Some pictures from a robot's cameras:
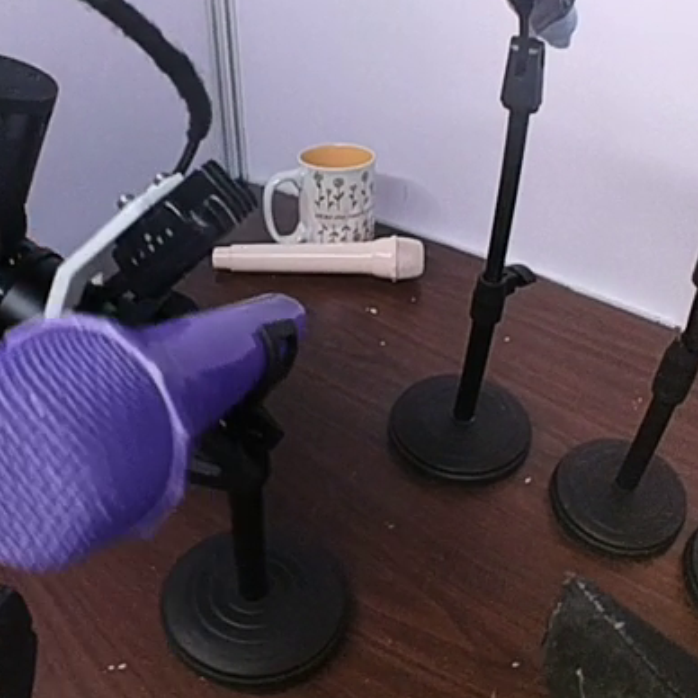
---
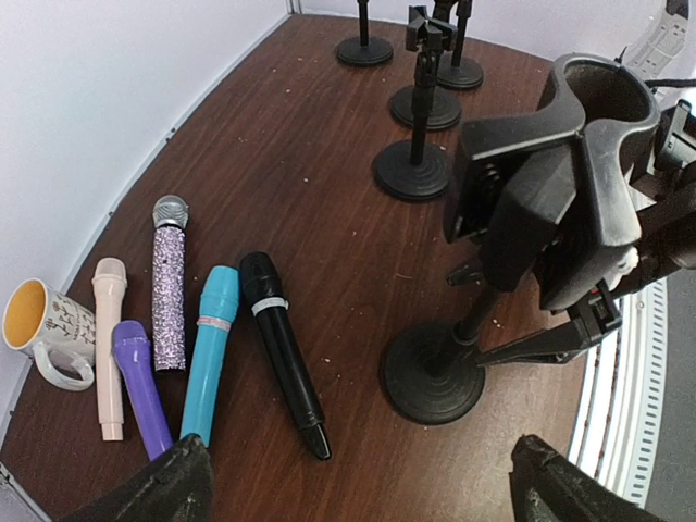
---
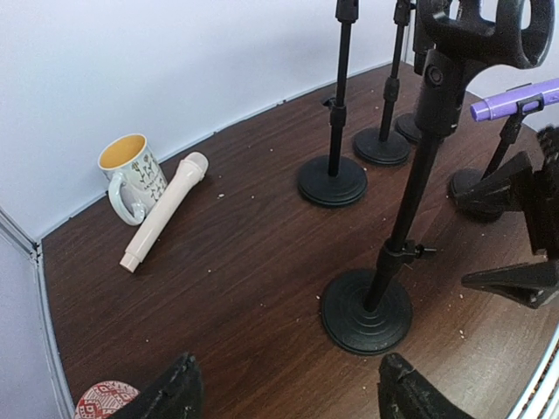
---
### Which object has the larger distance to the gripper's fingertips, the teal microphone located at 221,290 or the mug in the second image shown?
the mug

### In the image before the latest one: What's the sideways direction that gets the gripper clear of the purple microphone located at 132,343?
right

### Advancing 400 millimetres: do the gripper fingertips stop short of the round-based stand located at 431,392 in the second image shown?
nope

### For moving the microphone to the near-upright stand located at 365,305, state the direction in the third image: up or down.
down

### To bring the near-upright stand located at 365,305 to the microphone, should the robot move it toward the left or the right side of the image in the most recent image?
right

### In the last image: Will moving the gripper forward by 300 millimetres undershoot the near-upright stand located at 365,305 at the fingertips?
nope

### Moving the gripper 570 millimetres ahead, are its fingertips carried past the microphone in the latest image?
yep

